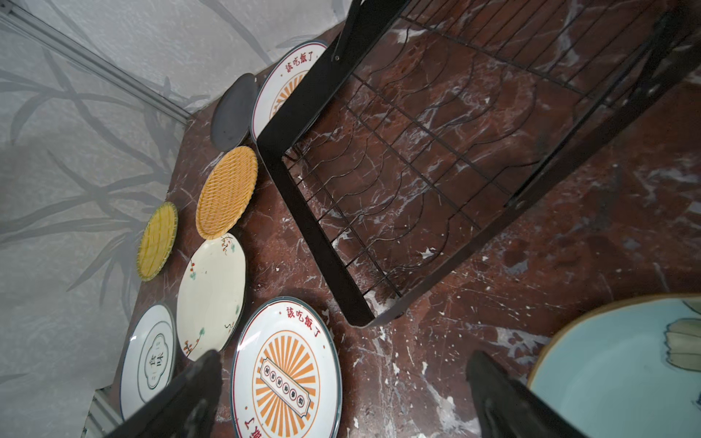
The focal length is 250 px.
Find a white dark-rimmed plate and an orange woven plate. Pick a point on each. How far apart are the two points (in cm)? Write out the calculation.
White dark-rimmed plate: at (286, 371), depth ~ 30.8 cm
Orange woven plate: at (227, 190), depth ~ 48.7 cm
Gap across the image ~ 27.8 cm
Depth gap = 48.7 - 30.8 = 17.9 cm
Total distance = sqrt(gap across the image**2 + depth gap**2) = sqrt(27.8**2 + 17.9**2) = 33.1 cm
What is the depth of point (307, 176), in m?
0.362
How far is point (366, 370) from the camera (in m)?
0.259
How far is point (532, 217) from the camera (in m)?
0.214
